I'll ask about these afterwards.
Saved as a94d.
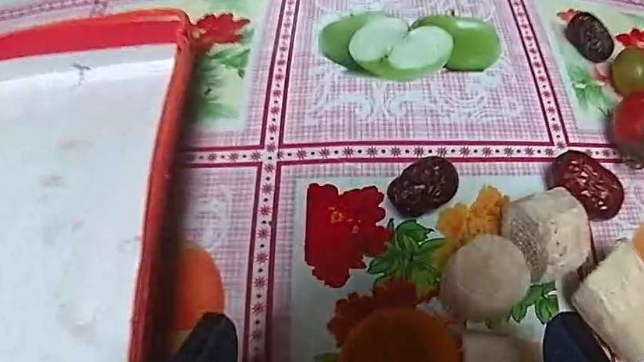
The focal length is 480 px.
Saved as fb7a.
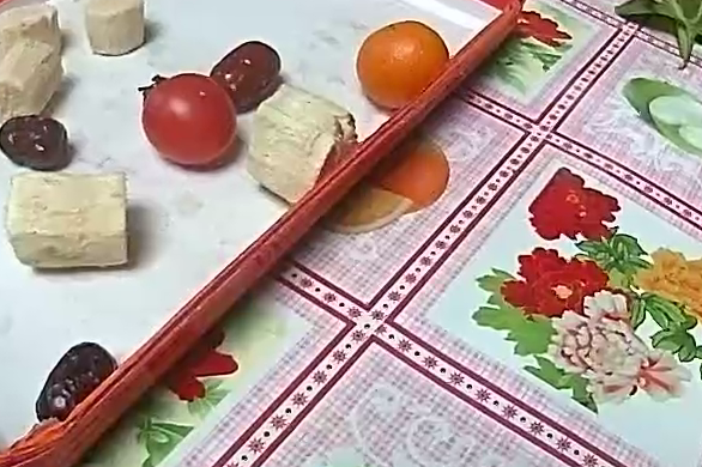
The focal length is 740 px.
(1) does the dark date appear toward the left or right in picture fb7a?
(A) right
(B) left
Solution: (B) left
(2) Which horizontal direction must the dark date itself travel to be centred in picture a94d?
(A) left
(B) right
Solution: (A) left
